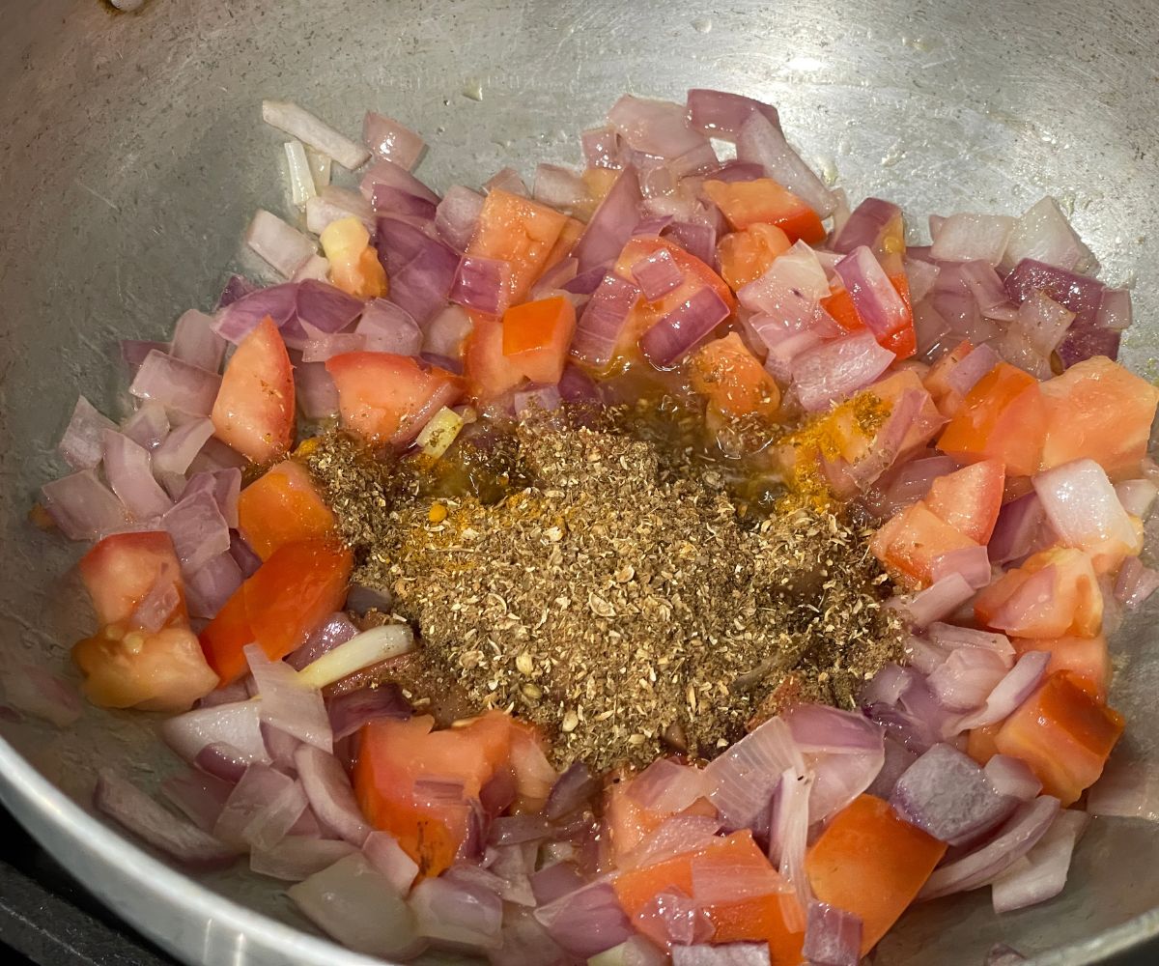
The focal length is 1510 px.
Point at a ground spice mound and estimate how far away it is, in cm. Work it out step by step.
Pixel: (616, 593)
Edges: (348, 537), (894, 653)
Span in the image = sqrt((894 - 348)**2 + (653 - 537)**2) = 558 px
Physical span ~ 8.2 cm
Depth = focal length * physical span / span in the image = 1510 * 8.2 / 558 = 22.2 cm
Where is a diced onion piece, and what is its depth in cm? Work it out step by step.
Pixel: (158, 825)
Edges: (97, 785), (226, 866)
Span in the image = sqrt((226 - 97)**2 + (866 - 785)**2) = 152 px
Physical span ~ 2.0 cm
Depth = focal length * physical span / span in the image = 1510 * 2.0 / 152 = 19.9 cm
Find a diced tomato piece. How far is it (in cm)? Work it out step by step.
Pixel: (719, 912)
Edges: (619, 874), (802, 916)
Span in the image = sqrt((802 - 619)**2 + (916 - 874)**2) = 188 px
Physical span ~ 2.5 cm
Depth = focal length * physical span / span in the image = 1510 * 2.5 / 188 = 20.1 cm
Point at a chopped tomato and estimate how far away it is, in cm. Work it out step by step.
Pixel: (421, 774)
Edges: (375, 827), (509, 716)
Span in the image = sqrt((509 - 375)**2 + (827 - 716)**2) = 174 px
Physical span ~ 2.4 cm
Depth = focal length * physical span / span in the image = 1510 * 2.4 / 174 = 20.8 cm
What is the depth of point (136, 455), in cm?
22.8
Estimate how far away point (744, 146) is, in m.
0.269
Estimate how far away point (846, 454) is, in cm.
23.9
